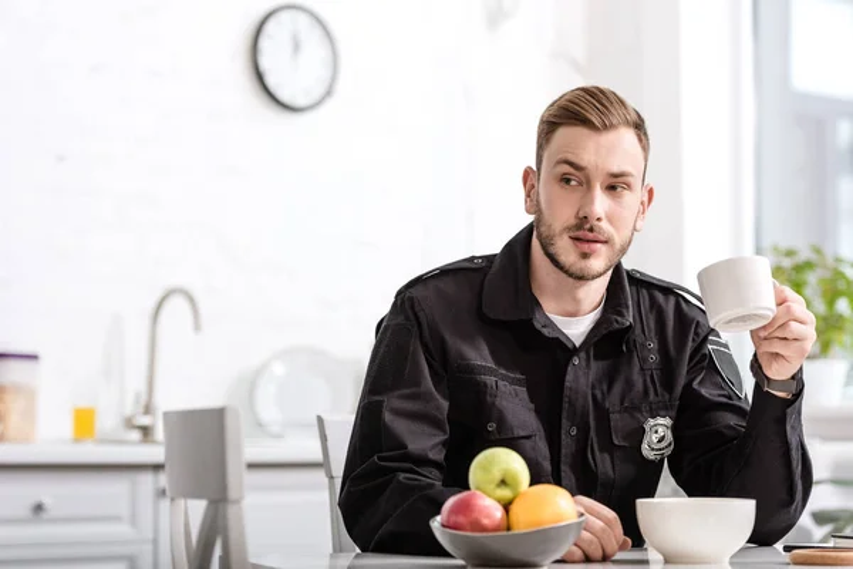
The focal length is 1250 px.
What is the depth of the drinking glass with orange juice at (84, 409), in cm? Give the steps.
Edge pixels: (85, 378), (83, 441)
True size ≈ 16.5 cm
Size in the image = √((85 - 83)² + (441 - 378)²) = 63 px
Depth = focal length · true size / size in the image = 1250 · 16.5 / 63 = 327.4 cm
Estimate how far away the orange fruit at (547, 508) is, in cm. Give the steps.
Edge pixels: (507, 514), (574, 500)
True size ≈ 6.7 cm
Size in the image = √((574 - 507)² + (514 - 500)²) = 68 px
Depth = focal length · true size / size in the image = 1250 · 6.7 / 68 = 123.2 cm
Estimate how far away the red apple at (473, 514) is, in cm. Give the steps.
Edge pixels: (439, 514), (507, 518)
True size ≈ 6.8 cm
Size in the image = √((507 - 439)² + (518 - 514)²) = 68 px
Depth = focal length · true size / size in the image = 1250 · 6.8 / 68 = 125.0 cm
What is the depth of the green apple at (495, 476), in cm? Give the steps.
Edge pixels: (468, 476), (530, 476)
True size ≈ 6.3 cm
Size in the image = 530 - 468 = 62 px
Depth = focal length · true size / size in the image = 1250 · 6.3 / 62 = 127.0 cm
